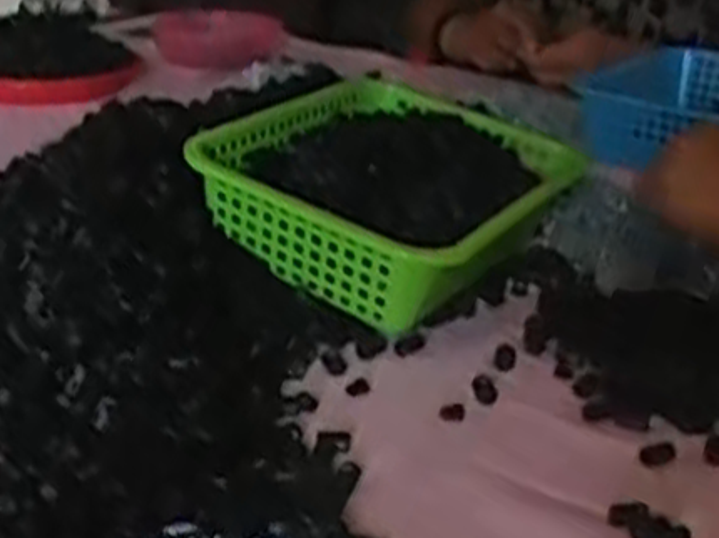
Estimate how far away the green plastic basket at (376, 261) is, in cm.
91.8
